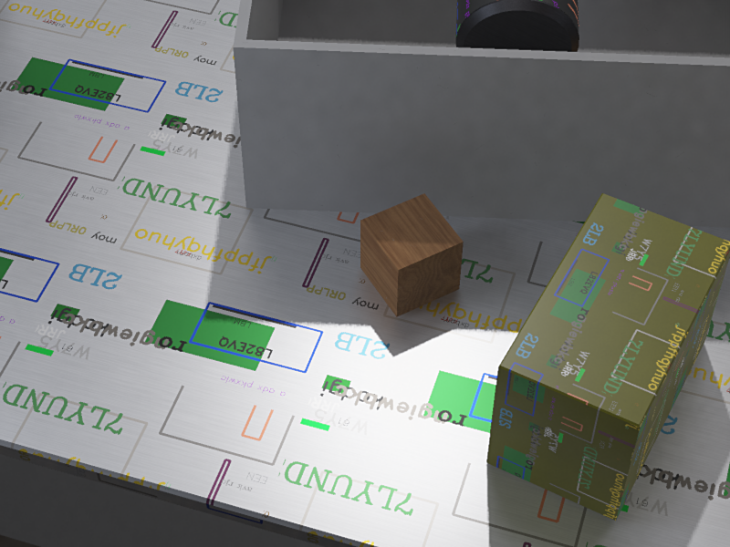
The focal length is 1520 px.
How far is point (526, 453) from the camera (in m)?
0.721
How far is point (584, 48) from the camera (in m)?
0.933
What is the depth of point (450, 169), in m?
0.819
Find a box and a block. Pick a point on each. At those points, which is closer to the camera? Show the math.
Box: pixel (605, 355), depth ≈ 68.6 cm
Block: pixel (411, 254), depth ≈ 77.9 cm
Comparison: 68.6 < 77.9
Answer: box
